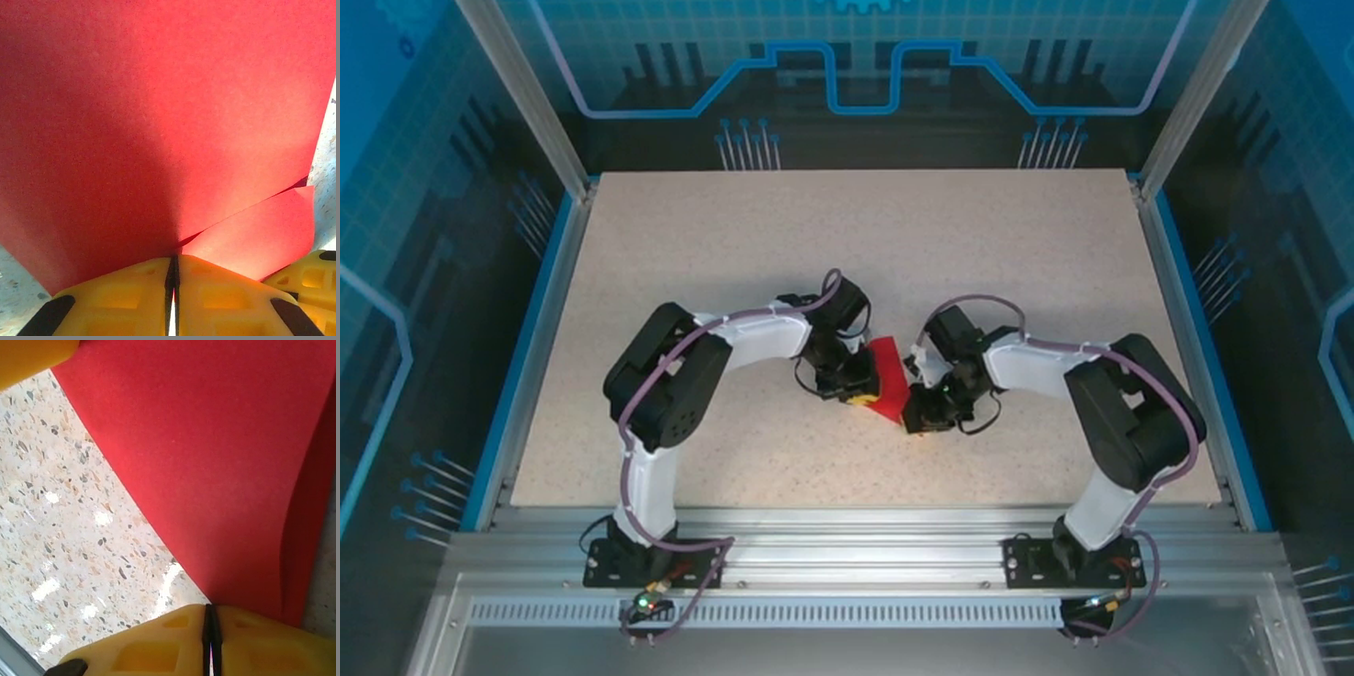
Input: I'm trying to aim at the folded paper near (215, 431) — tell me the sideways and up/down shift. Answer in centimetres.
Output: right 0.0 centimeters, up 5.1 centimeters
